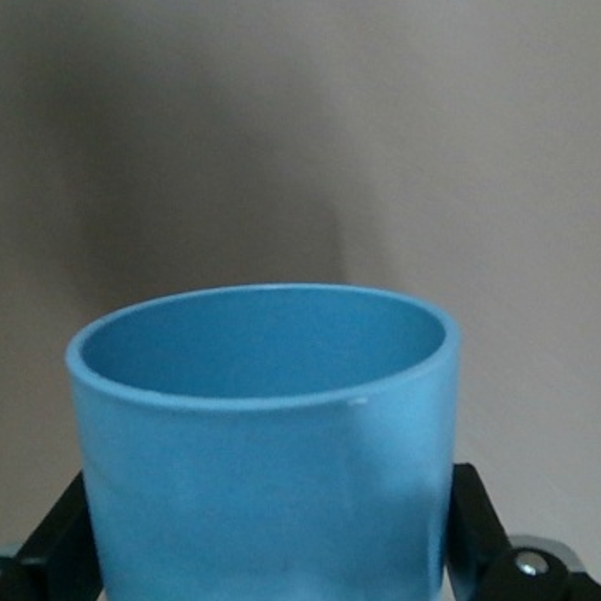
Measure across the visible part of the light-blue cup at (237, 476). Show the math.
Physical size ≈ 6.8 cm
Opposite edges: (85, 476), (449, 476)
Size in the image = 449 − 85 = 364 px
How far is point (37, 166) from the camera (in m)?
0.227
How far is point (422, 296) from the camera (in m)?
0.226
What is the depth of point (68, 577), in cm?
12.7
